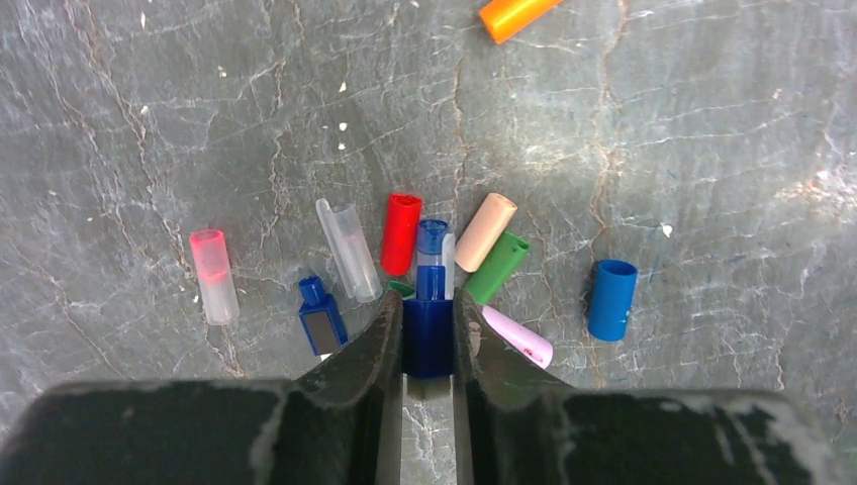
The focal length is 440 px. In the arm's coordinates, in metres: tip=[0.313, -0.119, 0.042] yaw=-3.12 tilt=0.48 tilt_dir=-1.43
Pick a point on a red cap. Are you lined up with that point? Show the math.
Red cap: at (402, 204)
Going straight down, the gripper lands at: (429, 298)
Gap right in the picture ~ -0.011 m
Gap up in the picture ~ 0.025 m
Picture right, in the arm's axes = (cos(yaw), sin(yaw)) = (cos(-3.12), sin(-3.12)) = (-1.000, -0.022)
Picture up, in the arm's axes = (-sin(yaw), cos(yaw)) = (0.022, -1.000)
Move = gap right * picture right + gap up * picture up = -0.011 * (-1.000, -0.022) + 0.025 * (0.022, -1.000) = (0.012, -0.025) m
Goal = tip + move = (0.313, -0.119) + (0.012, -0.025) = (0.325, -0.144) m
Distance to move = sqrt(0.012**2 + (-0.025)**2) = 0.028 m
Lined up (within 0.02 m)? 0.028 >= 0.02, so no
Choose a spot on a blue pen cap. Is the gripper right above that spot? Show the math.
Blue pen cap: at (614, 272)
Going straight down, the gripper lands at: (429, 298)
Gap right in the picture ~ 0.072 m
Gap up in the picture ~ -0.004 m
Picture right, in the arm's axes = (cos(yaw), sin(yaw)) = (cos(-3.12), sin(-3.12)) = (-1.000, -0.022)
Picture up, in the arm's axes = (-sin(yaw), cos(yaw)) = (0.022, -1.000)
Move = gap right * picture right + gap up * picture up = 0.072 * (-1.000, -0.022) + (-0.004) * (0.022, -1.000) = (-0.072, 0.002) m
Goal = tip + move = (0.313, -0.119) + (-0.072, 0.002) = (0.241, -0.117) m
Distance to move = sqrt((-0.072)**2 + 0.002**2) = 0.072 m
Lined up (within 0.02 m)? 0.072 >= 0.02, so no
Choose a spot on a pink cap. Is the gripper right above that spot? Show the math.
Pink cap: at (206, 239)
Going straight down, the gripper lands at: (429, 298)
Gap right in the picture ~ -0.088 m
Gap up in the picture ~ 0.011 m
Picture right, in the arm's axes = (cos(yaw), sin(yaw)) = (cos(-3.12), sin(-3.12)) = (-1.000, -0.022)
Picture up, in the arm's axes = (-sin(yaw), cos(yaw)) = (0.022, -1.000)
Move = gap right * picture right + gap up * picture up = -0.088 * (-1.000, -0.022) + 0.011 * (0.022, -1.000) = (0.088, -0.009) m
Goal = tip + move = (0.313, -0.119) + (0.088, -0.009) = (0.401, -0.128) m
Distance to move = sqrt(0.088**2 + (-0.009)**2) = 0.088 m
Lined up (within 0.02 m)? 0.088 >= 0.02, so no
